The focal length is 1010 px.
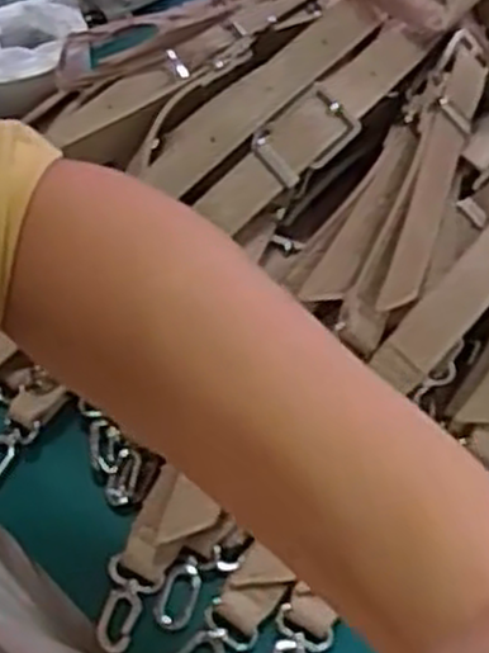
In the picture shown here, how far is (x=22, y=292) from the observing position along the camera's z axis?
1.014 ft

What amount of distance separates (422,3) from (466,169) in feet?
0.294

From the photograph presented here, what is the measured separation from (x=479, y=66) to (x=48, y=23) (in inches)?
11.18

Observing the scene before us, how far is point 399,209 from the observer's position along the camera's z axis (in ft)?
1.666

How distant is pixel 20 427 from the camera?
1.708 ft

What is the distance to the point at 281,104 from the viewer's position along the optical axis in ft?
1.724

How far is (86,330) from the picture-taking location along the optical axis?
29.1 centimetres

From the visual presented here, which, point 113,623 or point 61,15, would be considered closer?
point 113,623

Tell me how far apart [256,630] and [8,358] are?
18.4 cm

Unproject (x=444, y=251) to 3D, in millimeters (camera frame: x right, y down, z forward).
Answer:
(97, -38, 512)

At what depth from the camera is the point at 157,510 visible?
0.492 meters

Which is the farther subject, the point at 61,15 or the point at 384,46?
the point at 61,15

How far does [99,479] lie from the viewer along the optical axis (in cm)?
52.5

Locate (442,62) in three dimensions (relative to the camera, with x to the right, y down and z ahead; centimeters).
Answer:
(10.1, -13.5, 52.2)

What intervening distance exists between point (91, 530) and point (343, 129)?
239 mm

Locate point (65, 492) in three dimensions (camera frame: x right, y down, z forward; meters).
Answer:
(-0.093, 0.085, 0.529)

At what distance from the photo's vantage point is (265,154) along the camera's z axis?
0.498 m

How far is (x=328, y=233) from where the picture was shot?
507mm

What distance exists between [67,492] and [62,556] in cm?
3.1

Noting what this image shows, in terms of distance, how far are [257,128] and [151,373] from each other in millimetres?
273
